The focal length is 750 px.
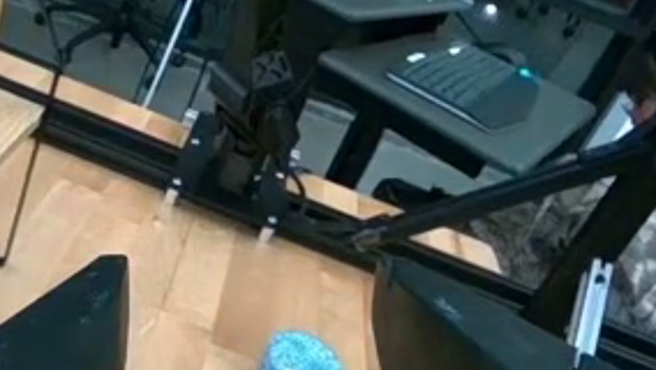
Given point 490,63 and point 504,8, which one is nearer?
point 490,63

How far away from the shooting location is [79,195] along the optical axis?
0.71 meters

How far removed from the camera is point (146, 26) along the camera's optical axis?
10.600 ft

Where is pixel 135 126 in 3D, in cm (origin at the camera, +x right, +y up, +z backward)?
(-22.9, 7.0, -86.3)

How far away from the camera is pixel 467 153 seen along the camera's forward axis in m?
1.15

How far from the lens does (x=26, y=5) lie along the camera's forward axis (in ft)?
10.33

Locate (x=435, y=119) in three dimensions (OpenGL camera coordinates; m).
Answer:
(0.154, 0.099, -1.171)

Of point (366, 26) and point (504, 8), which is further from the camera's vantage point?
point (504, 8)

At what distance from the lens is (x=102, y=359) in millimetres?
83

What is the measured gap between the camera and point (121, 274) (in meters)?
0.10

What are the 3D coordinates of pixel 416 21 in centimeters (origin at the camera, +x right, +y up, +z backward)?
(15.9, 30.7, -145.4)

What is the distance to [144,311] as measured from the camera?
1.995 ft

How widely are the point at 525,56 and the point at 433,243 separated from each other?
315.0 centimetres

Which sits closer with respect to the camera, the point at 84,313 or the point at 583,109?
the point at 84,313

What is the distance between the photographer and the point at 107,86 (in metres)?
2.81

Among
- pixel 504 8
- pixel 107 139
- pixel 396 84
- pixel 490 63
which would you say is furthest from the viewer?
pixel 504 8

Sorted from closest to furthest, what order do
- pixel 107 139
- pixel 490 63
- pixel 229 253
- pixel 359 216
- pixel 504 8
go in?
pixel 229 253 < pixel 107 139 < pixel 359 216 < pixel 490 63 < pixel 504 8

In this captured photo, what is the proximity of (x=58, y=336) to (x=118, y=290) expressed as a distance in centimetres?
1.8

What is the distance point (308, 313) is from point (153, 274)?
151 mm

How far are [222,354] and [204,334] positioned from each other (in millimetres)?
24

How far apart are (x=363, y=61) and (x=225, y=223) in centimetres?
54.2

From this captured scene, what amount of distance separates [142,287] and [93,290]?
567 millimetres

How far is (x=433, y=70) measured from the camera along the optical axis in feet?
4.34
